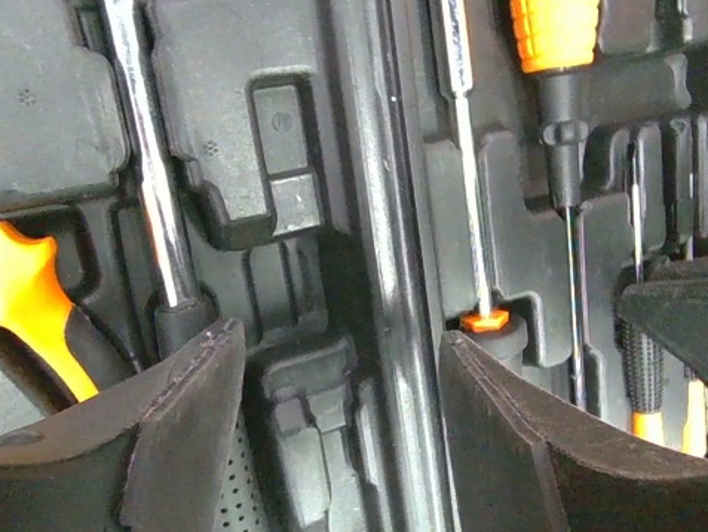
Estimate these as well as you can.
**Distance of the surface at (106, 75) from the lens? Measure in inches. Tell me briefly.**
The surface at (106, 75) is at a depth of 4.9 inches.

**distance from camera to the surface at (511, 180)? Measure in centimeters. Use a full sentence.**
From the viewpoint of this photo, the surface at (511, 180) is 17.4 centimeters away.

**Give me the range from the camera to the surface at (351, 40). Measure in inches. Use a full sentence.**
Looking through the camera, the surface at (351, 40) is about 5.4 inches away.

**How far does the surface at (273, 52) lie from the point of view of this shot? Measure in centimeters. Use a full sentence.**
The distance between the lens and the surface at (273, 52) is 13.7 centimeters.

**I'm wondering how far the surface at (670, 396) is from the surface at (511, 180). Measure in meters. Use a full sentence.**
In the real scene, the surface at (511, 180) and the surface at (670, 396) are separated by 0.112 meters, point to point.

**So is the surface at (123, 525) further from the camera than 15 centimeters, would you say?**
no

